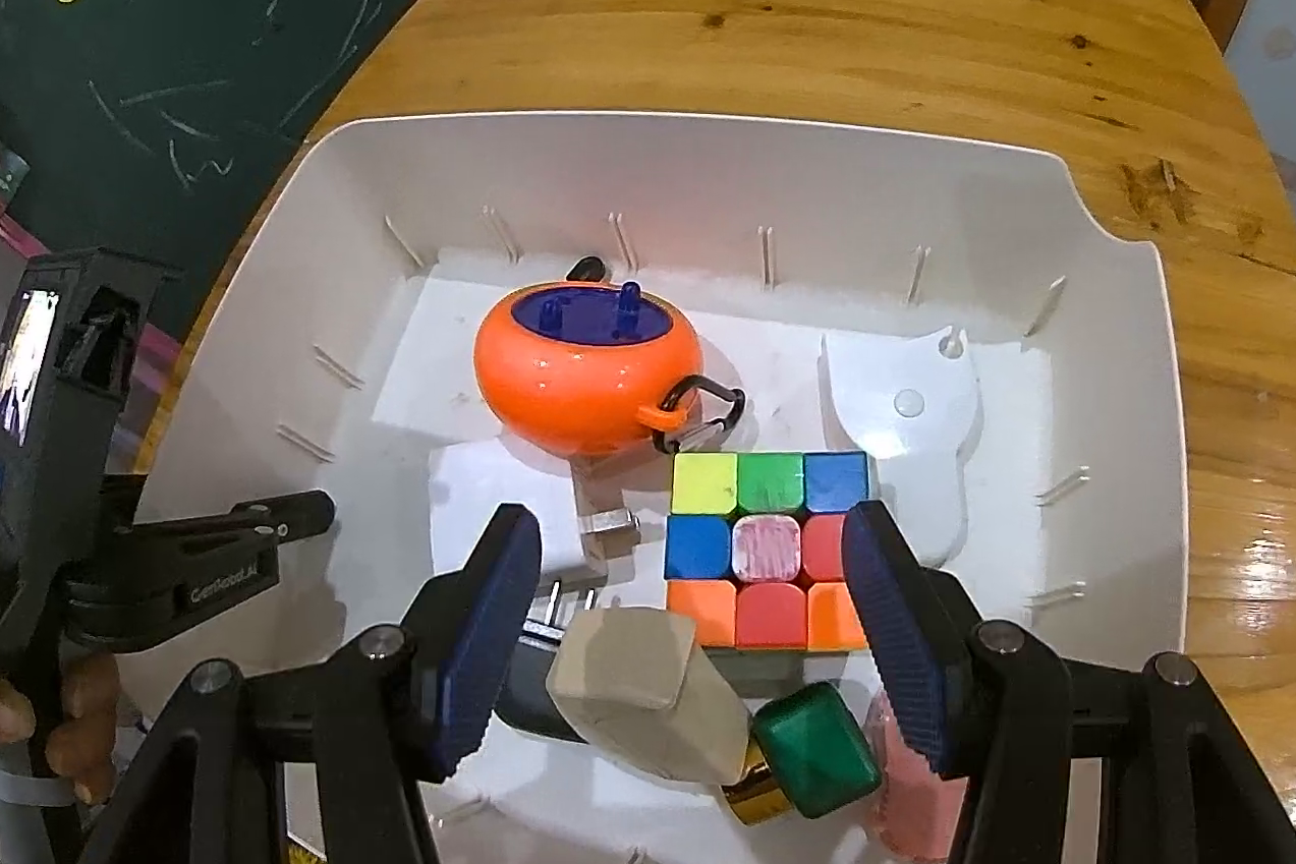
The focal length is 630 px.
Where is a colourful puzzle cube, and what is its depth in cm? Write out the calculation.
Position in the image: (766, 476)
Opposite edges: (737, 483), (803, 483)
Apparent size = 803 − 737 = 66 px
Real size ≈ 1.8 cm
Depth = focal length × real size / apparent size = 630 × 1.8 / 66 = 17.2 cm
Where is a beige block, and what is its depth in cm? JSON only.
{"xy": [635, 687], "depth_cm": 11.7}
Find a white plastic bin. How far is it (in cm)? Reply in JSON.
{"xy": [330, 370], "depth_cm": 24.8}
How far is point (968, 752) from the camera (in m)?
0.06
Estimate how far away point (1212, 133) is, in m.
0.27
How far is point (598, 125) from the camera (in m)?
0.20
